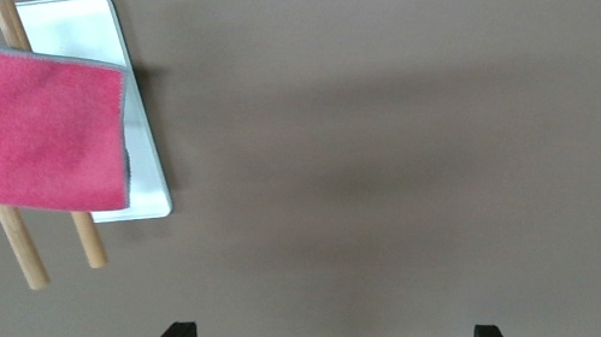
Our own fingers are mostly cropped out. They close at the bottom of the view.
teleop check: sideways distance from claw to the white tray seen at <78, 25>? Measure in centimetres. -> left: 27.5
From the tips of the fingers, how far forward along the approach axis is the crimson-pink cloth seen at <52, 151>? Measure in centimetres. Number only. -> 22.4
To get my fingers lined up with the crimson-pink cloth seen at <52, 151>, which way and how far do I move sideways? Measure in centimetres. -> left: 25.2
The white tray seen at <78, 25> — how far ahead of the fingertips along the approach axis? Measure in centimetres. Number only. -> 30.7
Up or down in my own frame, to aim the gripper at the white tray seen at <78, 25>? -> up
